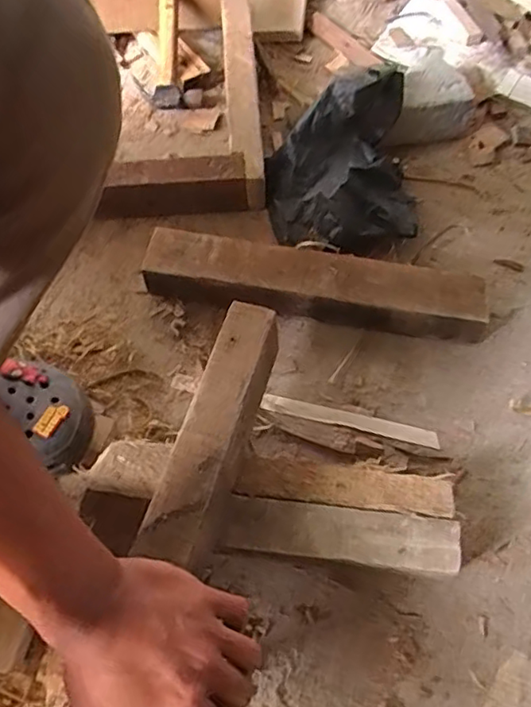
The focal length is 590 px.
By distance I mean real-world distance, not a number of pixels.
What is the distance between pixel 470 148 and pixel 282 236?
0.304m

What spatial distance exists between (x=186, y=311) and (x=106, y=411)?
0.465ft

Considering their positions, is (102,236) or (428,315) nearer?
(428,315)

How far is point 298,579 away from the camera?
0.524 meters

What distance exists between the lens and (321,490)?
0.500 metres

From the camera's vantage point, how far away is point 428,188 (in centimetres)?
75.1

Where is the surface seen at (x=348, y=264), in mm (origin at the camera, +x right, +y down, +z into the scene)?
(91, -98, 635)

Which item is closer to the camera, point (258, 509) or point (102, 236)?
point (258, 509)

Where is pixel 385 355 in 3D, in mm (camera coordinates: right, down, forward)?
(131, 2, 639)

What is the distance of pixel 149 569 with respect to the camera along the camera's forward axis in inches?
15.35

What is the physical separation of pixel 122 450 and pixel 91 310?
0.662ft

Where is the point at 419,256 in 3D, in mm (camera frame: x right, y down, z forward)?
(182, -115, 683)

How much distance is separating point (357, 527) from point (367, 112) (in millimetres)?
502

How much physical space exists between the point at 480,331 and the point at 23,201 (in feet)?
1.623

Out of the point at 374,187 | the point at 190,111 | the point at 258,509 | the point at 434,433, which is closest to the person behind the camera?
the point at 258,509

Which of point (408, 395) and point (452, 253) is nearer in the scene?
point (408, 395)

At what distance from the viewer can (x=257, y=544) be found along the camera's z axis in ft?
1.583

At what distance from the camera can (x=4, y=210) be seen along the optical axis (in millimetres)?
269

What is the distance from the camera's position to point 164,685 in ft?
1.134

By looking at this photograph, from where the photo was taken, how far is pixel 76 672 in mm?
345

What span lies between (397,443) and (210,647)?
290 millimetres

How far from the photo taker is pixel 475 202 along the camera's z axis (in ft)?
2.461

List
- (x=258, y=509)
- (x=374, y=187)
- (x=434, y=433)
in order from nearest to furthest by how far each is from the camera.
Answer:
1. (x=258, y=509)
2. (x=434, y=433)
3. (x=374, y=187)
